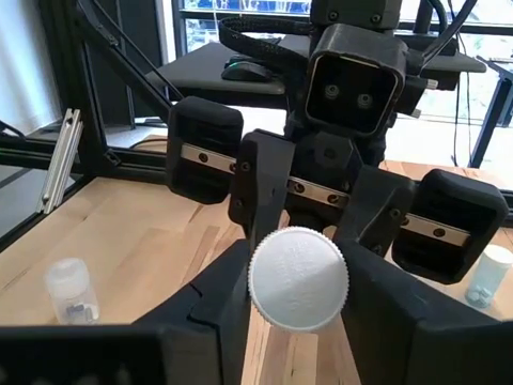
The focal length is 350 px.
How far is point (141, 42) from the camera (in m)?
2.945
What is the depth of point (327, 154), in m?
0.193
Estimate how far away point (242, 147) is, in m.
0.172
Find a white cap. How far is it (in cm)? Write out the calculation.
Location: (299, 278)
Edges: (298, 227), (298, 332)
Size in pixels = 332 - 227 = 105 px
True size ≈ 2.6 cm
Depth = focal length × true size / size in pixels = 350 × 2.6 / 105 = 8.7 cm
